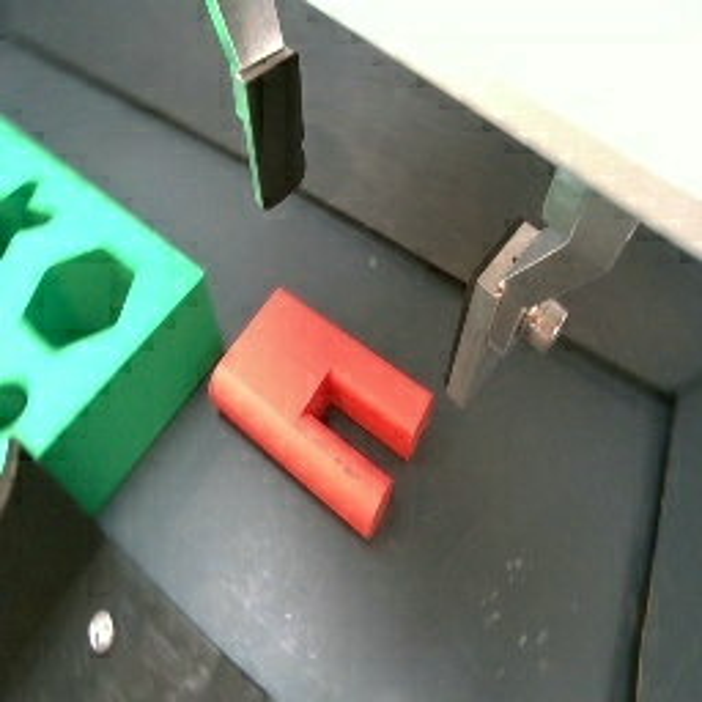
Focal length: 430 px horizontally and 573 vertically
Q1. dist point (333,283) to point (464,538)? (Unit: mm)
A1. 143 mm

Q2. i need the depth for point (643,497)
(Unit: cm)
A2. 21.5 cm

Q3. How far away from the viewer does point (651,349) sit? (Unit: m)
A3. 0.234 m

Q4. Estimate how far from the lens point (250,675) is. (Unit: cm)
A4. 17.9 cm

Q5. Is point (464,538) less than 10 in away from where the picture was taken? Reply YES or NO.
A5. YES

